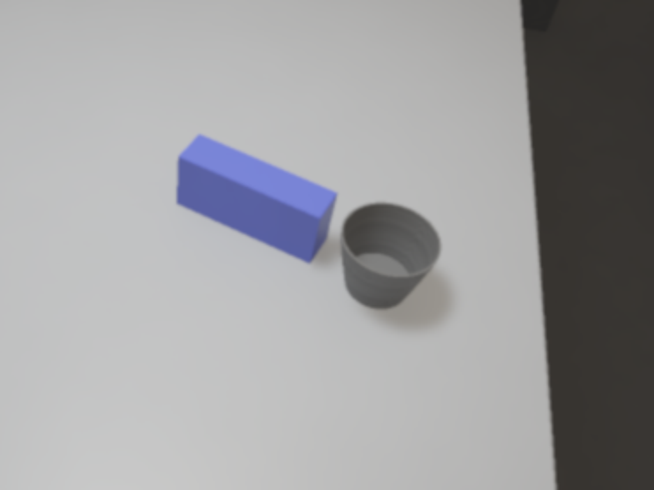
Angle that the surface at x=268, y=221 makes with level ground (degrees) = 90°
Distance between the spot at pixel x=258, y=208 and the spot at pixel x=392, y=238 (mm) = 104 millimeters
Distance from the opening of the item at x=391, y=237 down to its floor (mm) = 43 millimeters
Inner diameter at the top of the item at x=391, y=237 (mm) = 69 millimeters
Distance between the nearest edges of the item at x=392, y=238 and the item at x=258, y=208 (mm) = 15 millimeters
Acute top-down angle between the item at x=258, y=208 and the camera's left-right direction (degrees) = 24°
